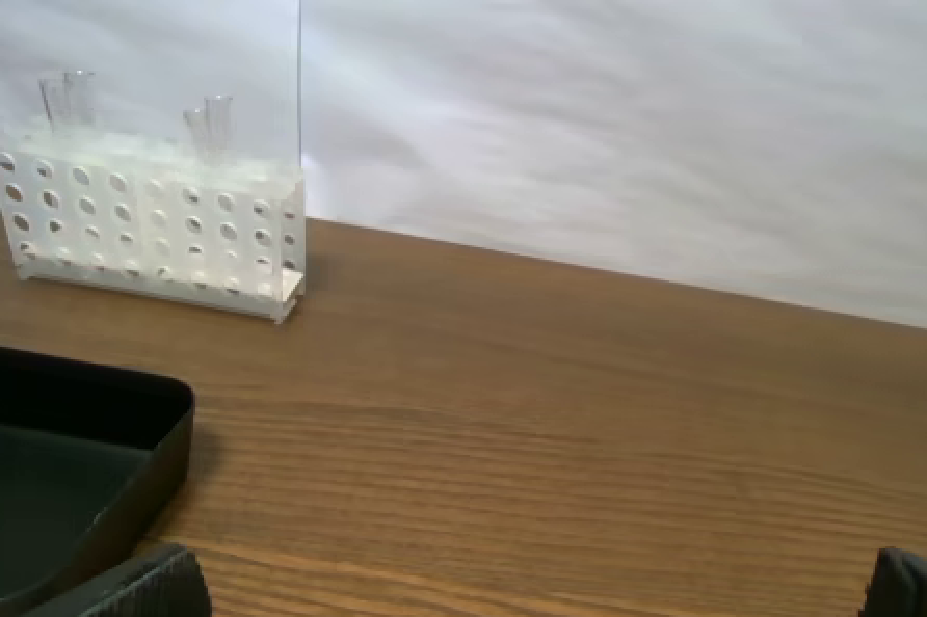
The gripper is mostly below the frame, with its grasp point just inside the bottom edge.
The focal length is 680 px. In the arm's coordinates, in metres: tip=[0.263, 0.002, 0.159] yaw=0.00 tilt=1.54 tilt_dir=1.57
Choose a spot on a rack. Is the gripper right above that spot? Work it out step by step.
Rack: pixel (152, 219)
Spot straight below the gripper: below the picture
Gap right in the picture ≈ -0.237 m
Gap up in the picture ≈ 0.344 m
Picture right, in the arm's axes = (cos(yaw), sin(yaw)) = (cos(0.00), sin(0.00)) = (1.000, 0.000)
Picture up, in the arm's axes = (-sin(yaw), cos(yaw)) = (0.000, 1.000)
Move = gap right × picture right + gap up × picture up = -0.237 × (1.000, 0.000) + 0.344 × (0.000, 1.000) = (-0.237, 0.344) m
Goal = tip + move = (0.263, 0.002) + (-0.237, 0.344) = (0.026, 0.346) m
Distance to move = √((-0.237)² + 0.344²) = 0.418 m
Lined up (within 0.02 m)? 0.418 ≥ 0.02, so no
